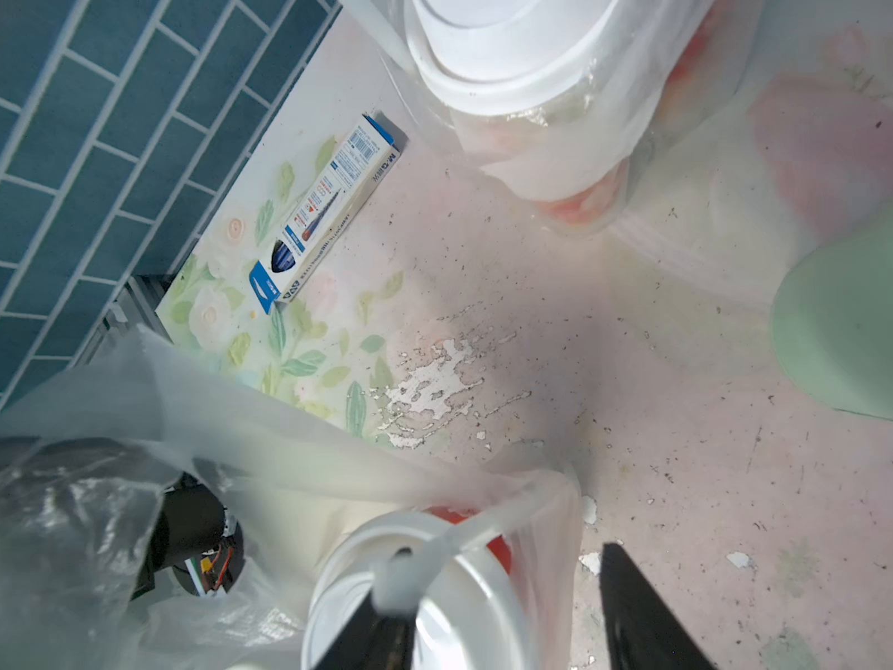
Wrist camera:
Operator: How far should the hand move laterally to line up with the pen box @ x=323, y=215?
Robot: 6.8 in left or so.
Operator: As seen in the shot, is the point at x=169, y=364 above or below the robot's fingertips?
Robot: The point at x=169, y=364 appears above the robot's fingertips in the shot.
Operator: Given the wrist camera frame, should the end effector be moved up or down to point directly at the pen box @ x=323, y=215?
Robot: Head up to aim at the pen box @ x=323, y=215.
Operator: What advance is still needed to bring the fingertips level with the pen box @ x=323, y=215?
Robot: Still 12.2 in.
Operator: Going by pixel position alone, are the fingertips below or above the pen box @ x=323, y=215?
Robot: In the frame, the fingertips are below the pen box @ x=323, y=215.
